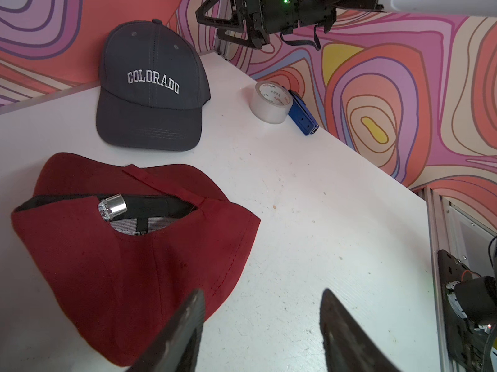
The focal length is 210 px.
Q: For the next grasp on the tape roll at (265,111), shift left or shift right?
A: My answer: right.
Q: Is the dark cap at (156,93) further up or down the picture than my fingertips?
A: In the picture, the dark cap at (156,93) appears further up.
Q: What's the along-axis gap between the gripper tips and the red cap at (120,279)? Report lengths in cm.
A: Estimated 6.8 centimeters.
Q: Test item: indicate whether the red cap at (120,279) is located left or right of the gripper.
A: Left, no doubt.
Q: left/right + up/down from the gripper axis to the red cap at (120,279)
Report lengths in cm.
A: Go 12.5 centimeters left and 7.0 centimeters down.
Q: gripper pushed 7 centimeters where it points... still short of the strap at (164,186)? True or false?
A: true
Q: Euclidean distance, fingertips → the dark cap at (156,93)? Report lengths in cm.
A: Estimated at 38.8 centimeters.
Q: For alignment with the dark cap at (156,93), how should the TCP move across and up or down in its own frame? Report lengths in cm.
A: It's 18.5 centimeters left and 5.3 centimeters up.
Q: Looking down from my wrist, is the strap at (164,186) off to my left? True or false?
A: true
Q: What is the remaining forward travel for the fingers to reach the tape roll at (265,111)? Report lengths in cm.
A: 43.7 centimeters more.
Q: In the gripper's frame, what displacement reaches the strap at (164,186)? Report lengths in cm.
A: The gripper should go 12.3 centimeters left, 3.7 centimeters down and 17.5 centimeters forward.
